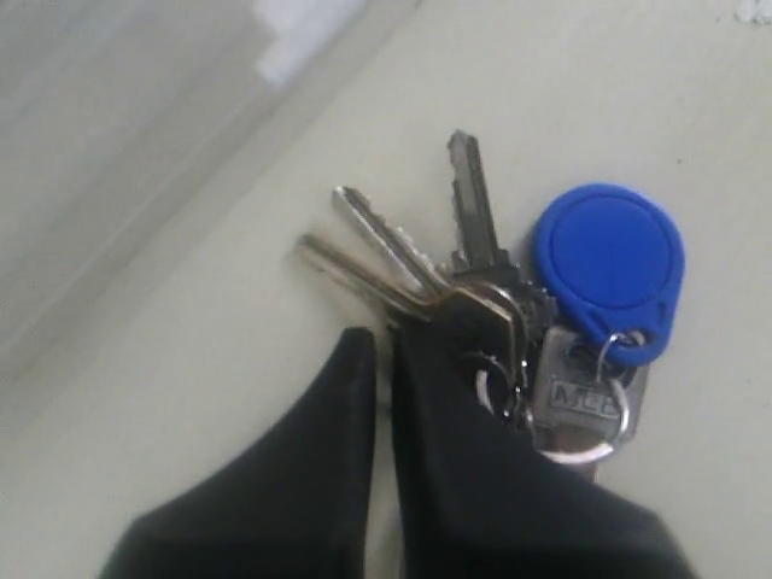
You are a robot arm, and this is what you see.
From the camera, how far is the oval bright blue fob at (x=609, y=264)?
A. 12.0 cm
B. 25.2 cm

A

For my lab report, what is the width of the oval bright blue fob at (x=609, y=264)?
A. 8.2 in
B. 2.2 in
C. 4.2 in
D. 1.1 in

D

